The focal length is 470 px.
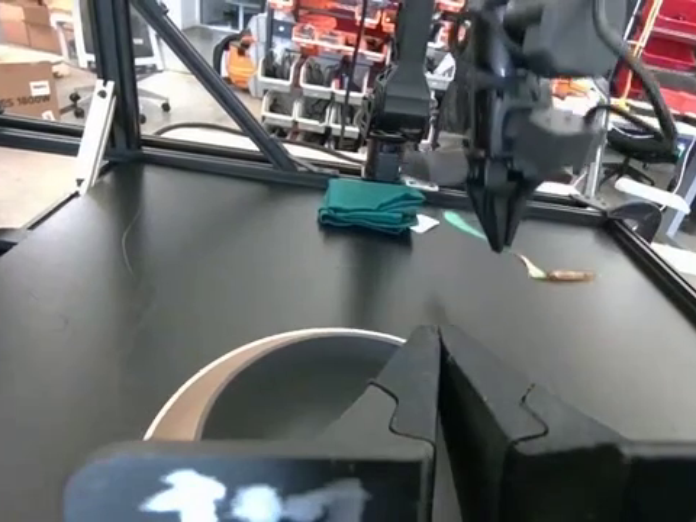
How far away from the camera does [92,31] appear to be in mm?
584

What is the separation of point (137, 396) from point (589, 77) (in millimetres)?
376

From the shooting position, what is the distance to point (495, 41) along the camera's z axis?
1.145 ft

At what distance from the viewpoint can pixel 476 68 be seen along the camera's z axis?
368mm

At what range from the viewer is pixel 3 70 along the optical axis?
8.844ft

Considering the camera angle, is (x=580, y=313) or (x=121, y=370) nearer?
(x=121, y=370)

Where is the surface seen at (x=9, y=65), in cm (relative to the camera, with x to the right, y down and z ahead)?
(-186.6, -108.2, 272.8)

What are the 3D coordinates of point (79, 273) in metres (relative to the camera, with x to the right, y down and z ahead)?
(-0.241, 0.011, 0.439)

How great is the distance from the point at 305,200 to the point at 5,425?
1.336 feet

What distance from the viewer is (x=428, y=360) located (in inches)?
3.19

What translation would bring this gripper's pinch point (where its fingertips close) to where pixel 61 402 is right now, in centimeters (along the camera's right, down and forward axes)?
(-20.6, 7.4, 21.1)

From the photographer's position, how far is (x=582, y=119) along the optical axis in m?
0.338

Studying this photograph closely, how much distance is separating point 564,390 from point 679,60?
4.146 m

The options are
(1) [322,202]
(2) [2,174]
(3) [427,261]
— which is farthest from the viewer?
(2) [2,174]

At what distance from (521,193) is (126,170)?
510 mm

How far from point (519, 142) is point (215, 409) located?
295 mm

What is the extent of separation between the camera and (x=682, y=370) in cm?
41.3

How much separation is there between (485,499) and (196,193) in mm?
595

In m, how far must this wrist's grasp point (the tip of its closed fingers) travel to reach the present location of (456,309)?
0.364

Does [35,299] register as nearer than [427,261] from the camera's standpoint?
Yes

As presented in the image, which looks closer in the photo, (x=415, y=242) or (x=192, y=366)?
(x=192, y=366)

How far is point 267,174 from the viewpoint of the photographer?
0.671m

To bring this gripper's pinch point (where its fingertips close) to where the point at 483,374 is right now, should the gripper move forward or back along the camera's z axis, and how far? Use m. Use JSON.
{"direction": "back", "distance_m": 0.034}

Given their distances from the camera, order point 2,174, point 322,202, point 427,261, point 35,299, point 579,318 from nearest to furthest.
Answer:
point 35,299 → point 579,318 → point 427,261 → point 322,202 → point 2,174

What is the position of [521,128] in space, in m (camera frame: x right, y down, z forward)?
(0.139, -0.106, 0.360)

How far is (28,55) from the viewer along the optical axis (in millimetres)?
3060

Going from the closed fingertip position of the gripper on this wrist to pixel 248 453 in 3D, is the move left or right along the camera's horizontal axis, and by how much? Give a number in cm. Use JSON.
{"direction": "left", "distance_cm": 2.7}
